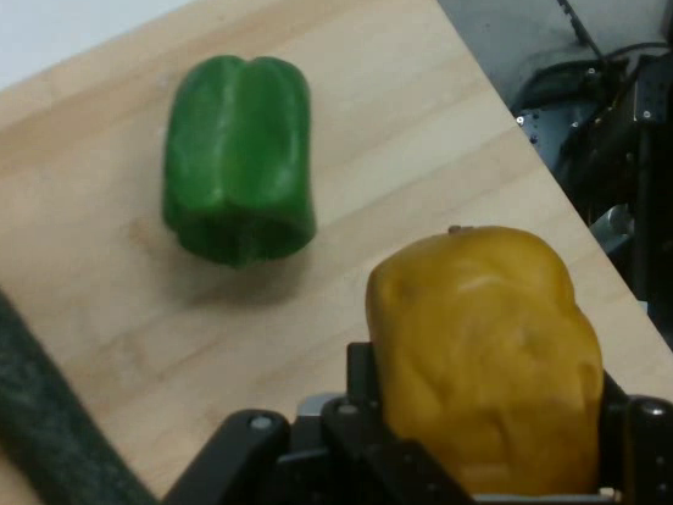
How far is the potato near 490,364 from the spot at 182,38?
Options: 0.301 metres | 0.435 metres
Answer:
0.301 metres
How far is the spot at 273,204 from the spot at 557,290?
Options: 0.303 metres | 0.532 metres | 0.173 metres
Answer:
0.173 metres
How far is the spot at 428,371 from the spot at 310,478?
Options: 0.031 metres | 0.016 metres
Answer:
0.031 metres
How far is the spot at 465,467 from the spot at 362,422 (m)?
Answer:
0.023 metres.
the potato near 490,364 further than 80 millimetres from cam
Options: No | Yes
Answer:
Yes
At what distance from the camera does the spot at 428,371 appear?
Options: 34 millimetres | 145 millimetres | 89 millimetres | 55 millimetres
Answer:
145 millimetres
